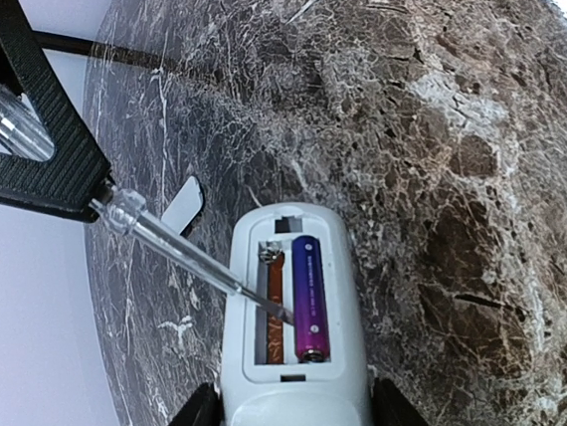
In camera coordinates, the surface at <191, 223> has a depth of 9.3 in.
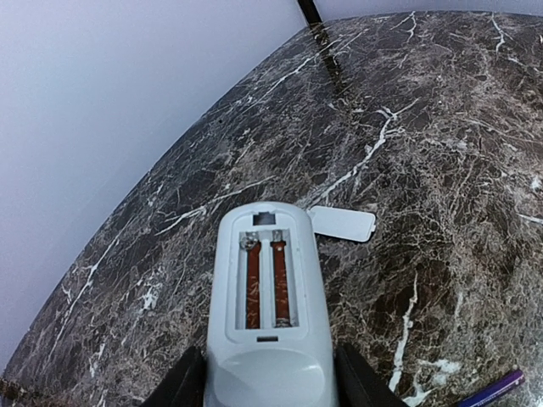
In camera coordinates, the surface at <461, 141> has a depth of 9.0 in.
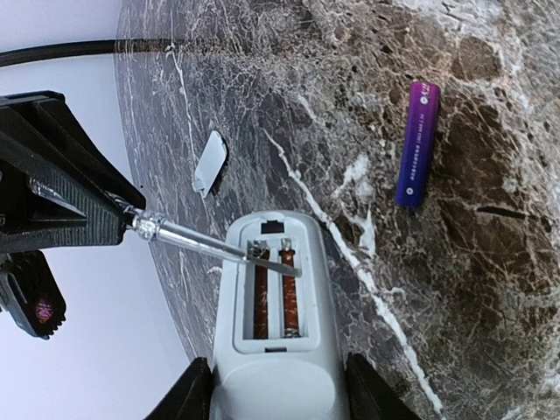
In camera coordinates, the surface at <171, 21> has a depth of 10.4 in.
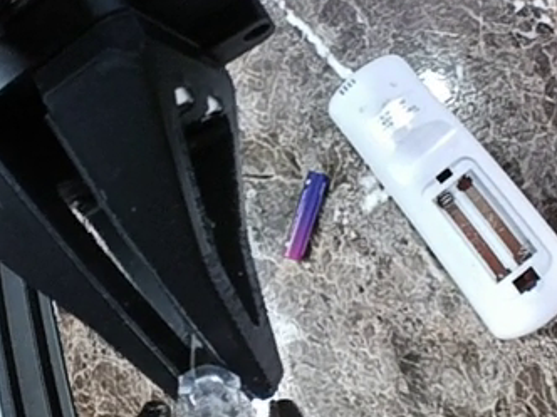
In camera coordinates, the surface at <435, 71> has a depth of 10.6 in.
